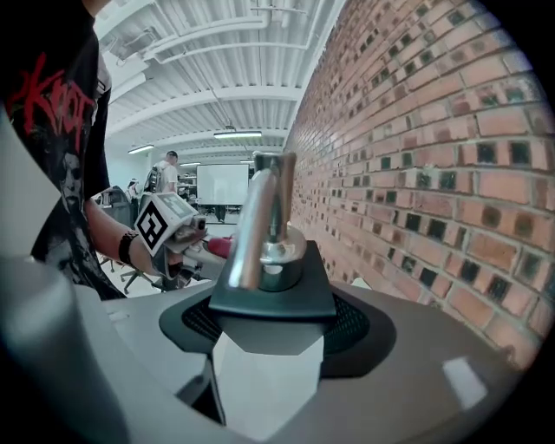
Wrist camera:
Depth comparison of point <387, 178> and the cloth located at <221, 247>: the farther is point <387, 178>.
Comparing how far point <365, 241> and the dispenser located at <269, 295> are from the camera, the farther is point <365, 241>.
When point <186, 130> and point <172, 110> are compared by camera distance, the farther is point <186, 130>.
